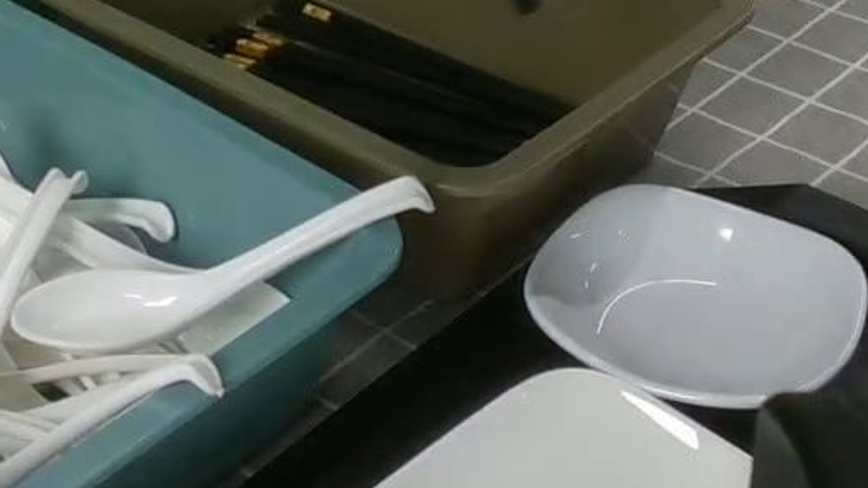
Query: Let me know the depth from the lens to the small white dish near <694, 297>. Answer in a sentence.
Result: Looking through the camera, the small white dish near <694, 297> is about 0.663 m away.
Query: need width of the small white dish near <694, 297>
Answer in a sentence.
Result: Measured across, the small white dish near <694, 297> comes to 0.132 m.
